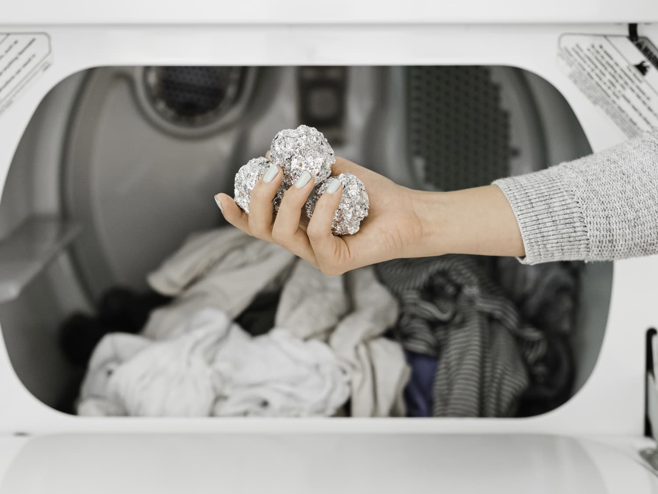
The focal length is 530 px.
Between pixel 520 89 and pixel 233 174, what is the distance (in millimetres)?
634

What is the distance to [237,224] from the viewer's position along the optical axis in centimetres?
57

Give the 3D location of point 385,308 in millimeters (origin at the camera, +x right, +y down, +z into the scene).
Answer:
(108, 117, 1014)

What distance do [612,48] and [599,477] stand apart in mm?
492

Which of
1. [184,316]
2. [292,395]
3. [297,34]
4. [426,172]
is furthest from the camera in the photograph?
[426,172]

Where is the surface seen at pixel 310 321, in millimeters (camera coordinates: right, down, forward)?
(-32, 133, 943)

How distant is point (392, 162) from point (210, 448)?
754mm

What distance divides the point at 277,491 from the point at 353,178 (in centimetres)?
35

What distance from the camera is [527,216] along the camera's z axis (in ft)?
1.85

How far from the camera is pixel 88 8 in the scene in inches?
23.4

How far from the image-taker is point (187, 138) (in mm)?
1153

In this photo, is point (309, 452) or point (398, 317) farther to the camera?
point (398, 317)

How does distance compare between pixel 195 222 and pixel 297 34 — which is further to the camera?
pixel 195 222

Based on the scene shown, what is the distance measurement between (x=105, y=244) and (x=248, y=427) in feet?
1.97

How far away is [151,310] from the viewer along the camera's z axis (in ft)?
3.61

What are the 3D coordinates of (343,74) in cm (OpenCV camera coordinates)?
(3, -38, 117)

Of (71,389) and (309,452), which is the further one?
(71,389)

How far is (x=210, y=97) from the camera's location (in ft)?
3.70

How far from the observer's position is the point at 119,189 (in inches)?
43.3

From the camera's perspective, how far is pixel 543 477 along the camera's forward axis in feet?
1.93

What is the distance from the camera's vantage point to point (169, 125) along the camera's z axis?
1129 mm

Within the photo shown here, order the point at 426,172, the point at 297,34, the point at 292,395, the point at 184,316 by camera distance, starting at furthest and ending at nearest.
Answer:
the point at 426,172, the point at 184,316, the point at 292,395, the point at 297,34

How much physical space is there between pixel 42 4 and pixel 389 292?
751 mm
